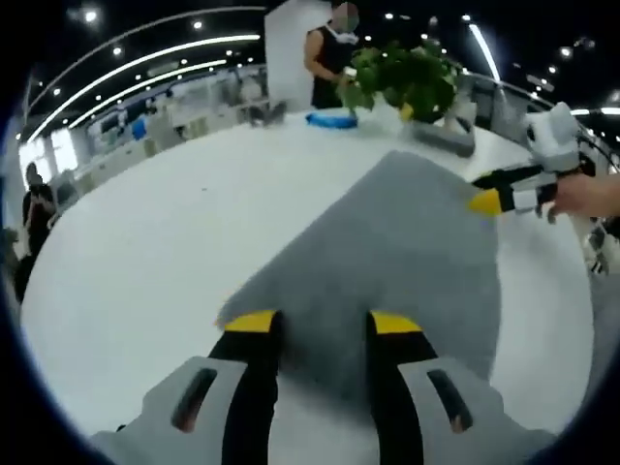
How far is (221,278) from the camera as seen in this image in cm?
15.7

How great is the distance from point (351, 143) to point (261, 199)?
29.4cm

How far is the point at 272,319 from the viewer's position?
100 millimetres

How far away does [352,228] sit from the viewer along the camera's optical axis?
0.582ft

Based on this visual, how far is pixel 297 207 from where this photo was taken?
0.239 m

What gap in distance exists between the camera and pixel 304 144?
1.483 ft

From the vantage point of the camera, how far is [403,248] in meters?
0.156

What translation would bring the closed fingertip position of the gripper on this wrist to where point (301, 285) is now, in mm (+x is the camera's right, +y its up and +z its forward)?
(-9, 12, 10)

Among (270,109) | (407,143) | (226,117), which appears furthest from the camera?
(226,117)

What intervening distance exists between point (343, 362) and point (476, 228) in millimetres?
188

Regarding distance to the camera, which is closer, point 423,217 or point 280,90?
point 423,217

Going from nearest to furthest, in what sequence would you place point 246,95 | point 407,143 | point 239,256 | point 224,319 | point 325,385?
point 325,385 → point 224,319 → point 239,256 → point 407,143 → point 246,95

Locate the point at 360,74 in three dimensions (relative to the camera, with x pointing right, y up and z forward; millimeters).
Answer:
(109, 397, 418)

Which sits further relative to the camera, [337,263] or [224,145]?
[224,145]

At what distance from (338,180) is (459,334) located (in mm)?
248

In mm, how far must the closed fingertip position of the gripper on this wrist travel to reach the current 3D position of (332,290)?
16

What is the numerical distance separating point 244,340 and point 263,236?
0.424 feet

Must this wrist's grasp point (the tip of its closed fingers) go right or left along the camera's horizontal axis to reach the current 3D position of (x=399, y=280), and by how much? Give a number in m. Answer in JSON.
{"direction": "right", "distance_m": 0.059}

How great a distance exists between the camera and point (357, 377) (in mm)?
90

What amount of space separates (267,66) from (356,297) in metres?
4.020

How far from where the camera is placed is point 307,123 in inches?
26.41

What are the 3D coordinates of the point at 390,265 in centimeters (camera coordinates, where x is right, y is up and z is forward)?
(5.3, -2.8, 14.3)

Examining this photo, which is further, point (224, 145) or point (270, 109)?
point (270, 109)

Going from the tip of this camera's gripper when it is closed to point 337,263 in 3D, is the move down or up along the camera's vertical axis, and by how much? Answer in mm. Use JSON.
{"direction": "up", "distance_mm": 24}

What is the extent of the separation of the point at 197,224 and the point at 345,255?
0.599 ft

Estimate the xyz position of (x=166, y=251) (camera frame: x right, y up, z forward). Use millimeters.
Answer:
(-170, -27, 181)

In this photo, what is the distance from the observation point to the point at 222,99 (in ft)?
8.131
